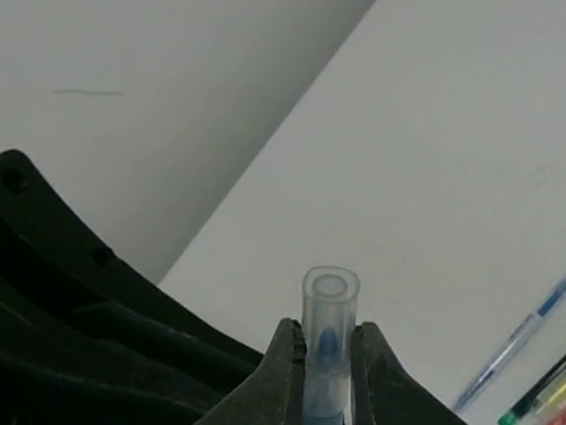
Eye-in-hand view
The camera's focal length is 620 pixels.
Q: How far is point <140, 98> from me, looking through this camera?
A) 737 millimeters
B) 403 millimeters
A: A) 737 millimeters
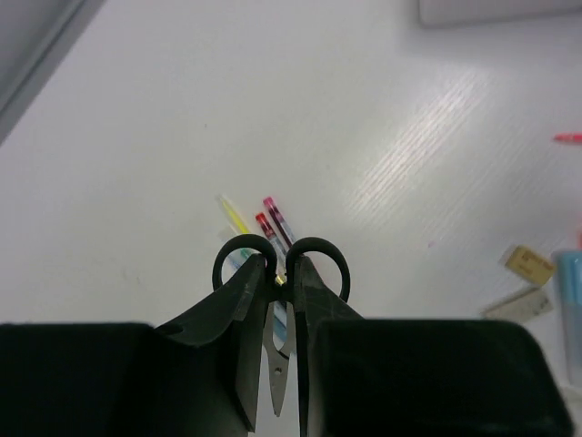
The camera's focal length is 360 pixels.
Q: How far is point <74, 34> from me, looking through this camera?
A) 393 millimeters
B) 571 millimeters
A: A) 393 millimeters
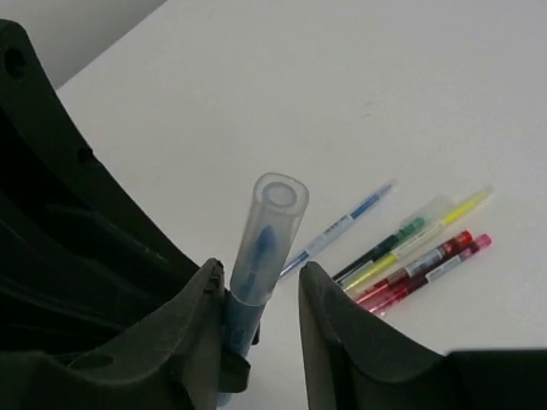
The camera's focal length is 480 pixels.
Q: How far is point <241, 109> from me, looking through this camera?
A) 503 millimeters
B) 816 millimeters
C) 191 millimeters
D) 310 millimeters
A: A) 503 millimeters
